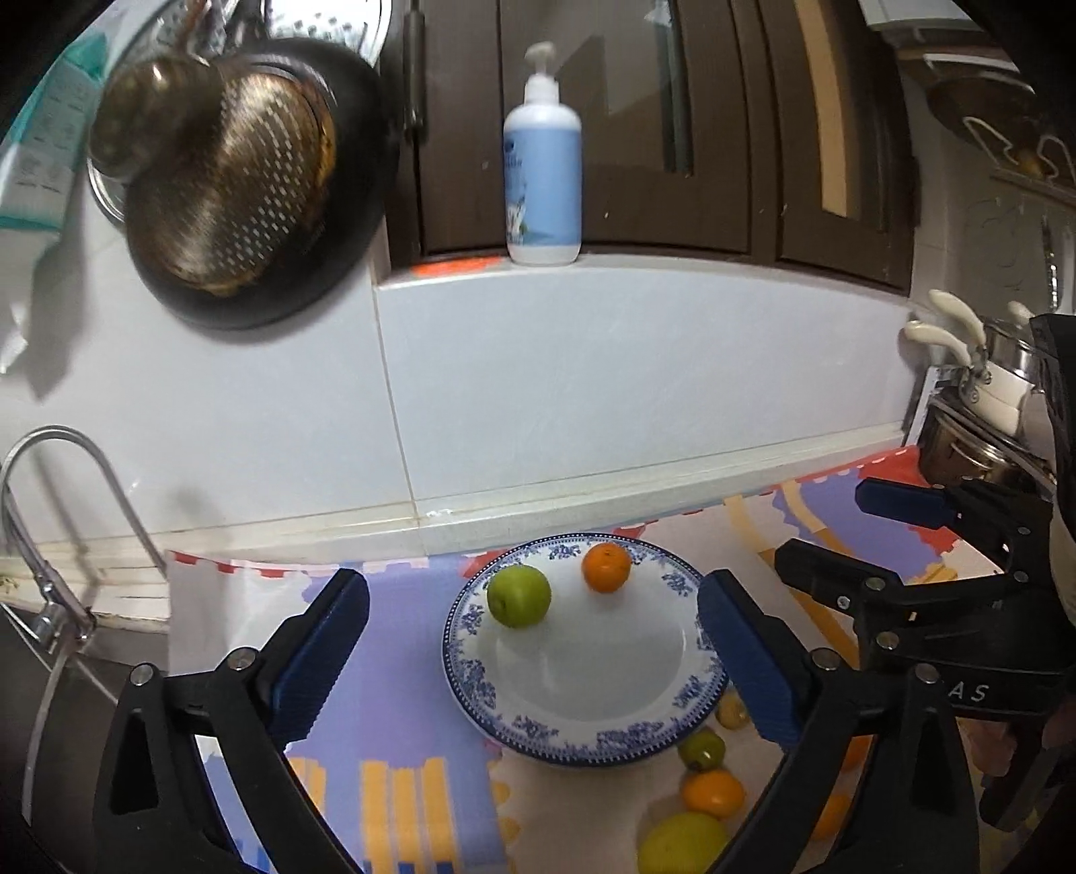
[request] Ignore everything else; how wide is the green apple located at column 517, row 593 in millimetres? A rough figure will do.
[reply] about 48 mm
[request] How far is the blue-rimmed plate located at column 622, row 671 from me, looking through this camera in millimetres? A rough figure will do.
[reply] about 264 mm
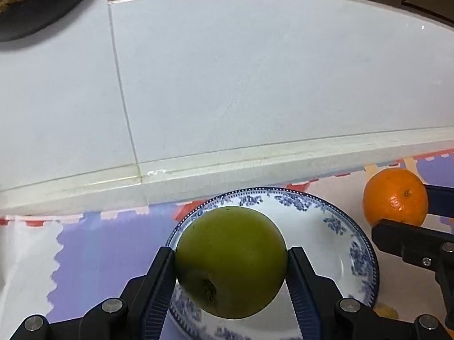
[request] How far is the blue-rimmed white plate located at column 267, row 338 from me, looking through this camera in millimetres? A rough figure will do.
[reply] about 202 mm
